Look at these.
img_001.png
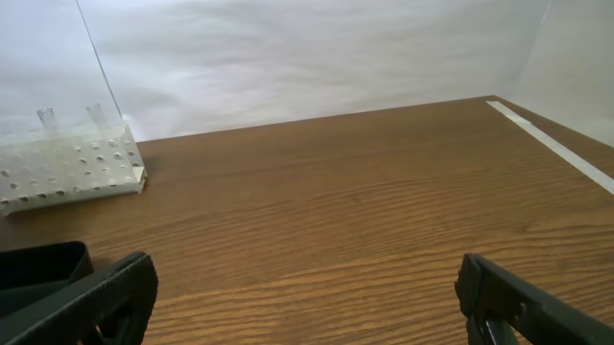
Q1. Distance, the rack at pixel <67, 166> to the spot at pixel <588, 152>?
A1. 74.8 cm

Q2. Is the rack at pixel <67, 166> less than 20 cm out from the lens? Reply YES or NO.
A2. NO

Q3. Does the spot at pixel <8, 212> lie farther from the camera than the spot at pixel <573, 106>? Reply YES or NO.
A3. NO

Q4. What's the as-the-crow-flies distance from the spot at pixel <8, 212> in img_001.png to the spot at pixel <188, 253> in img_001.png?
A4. 28.9 cm

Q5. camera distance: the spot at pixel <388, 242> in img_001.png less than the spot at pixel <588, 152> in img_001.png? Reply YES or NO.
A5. YES

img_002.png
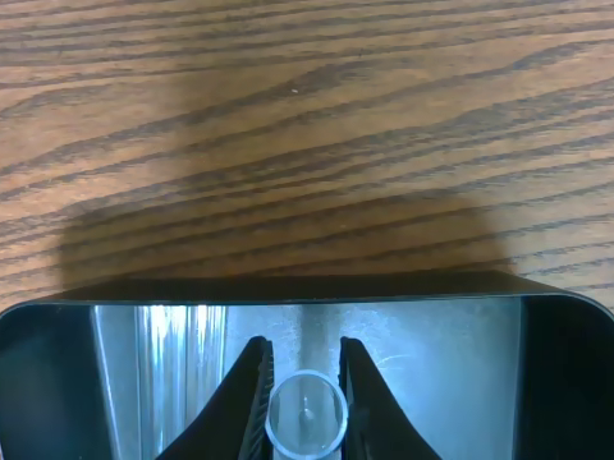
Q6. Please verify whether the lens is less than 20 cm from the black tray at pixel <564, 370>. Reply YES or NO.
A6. YES

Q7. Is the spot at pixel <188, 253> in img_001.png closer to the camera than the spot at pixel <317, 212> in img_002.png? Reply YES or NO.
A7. NO

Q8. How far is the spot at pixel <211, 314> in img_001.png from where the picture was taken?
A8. 27.3 cm

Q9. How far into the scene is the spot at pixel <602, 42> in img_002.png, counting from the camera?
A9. 13.8 cm

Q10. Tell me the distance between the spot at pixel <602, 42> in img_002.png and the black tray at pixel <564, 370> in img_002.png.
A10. 10.9 cm

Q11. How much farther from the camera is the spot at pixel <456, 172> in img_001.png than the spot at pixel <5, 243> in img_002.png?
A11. 27.9 cm

